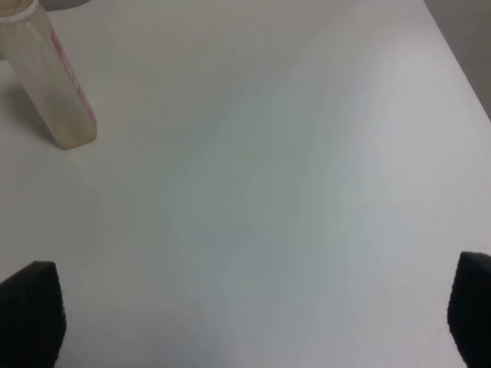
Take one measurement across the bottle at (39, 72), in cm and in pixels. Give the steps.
True span ~ 3.9 cm
Endpoints: (21, 82), (67, 60)
Span in pixels = sqrt((67 - 21)**2 + (82 - 60)**2) = 51 px
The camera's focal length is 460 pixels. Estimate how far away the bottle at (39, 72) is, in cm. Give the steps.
Distance = focal length * true span / span in pixels = 460 * 3.9 / 51 = 35.2 cm
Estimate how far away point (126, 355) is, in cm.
32.2
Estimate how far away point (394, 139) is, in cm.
43.4
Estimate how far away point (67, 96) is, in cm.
38.9
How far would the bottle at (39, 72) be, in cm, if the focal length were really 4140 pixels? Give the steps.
Distance = focal length * true span / span in pixels = 4140 * 3.9 / 51 = 316.6 cm
